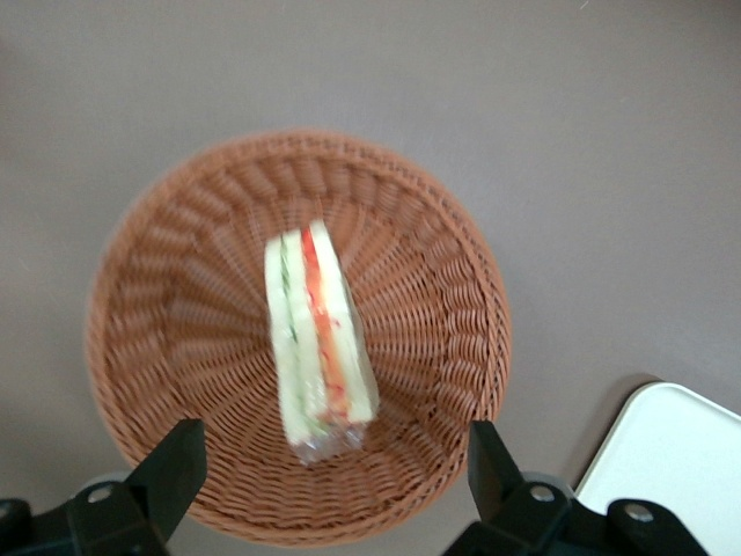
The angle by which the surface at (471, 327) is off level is 64°.
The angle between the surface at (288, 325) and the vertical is 49°.
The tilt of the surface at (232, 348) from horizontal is 1°.
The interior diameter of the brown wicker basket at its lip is 276 millimeters.
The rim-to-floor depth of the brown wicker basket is 47 millimeters.
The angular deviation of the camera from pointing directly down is 4°.
